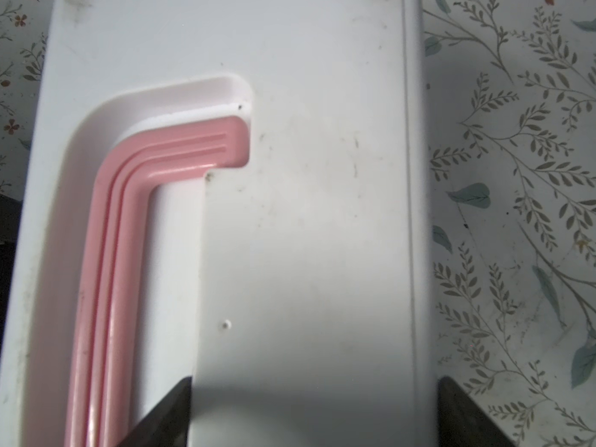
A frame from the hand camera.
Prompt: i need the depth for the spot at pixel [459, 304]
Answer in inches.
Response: 7.8 inches

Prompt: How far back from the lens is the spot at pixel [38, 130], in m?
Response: 0.107 meters

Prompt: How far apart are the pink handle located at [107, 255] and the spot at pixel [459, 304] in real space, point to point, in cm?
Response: 20.9 centimeters

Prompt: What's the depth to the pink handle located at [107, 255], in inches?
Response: 4.0 inches

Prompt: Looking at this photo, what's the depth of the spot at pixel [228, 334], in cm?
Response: 8.6 centimeters

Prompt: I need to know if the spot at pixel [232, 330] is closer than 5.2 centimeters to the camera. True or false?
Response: false

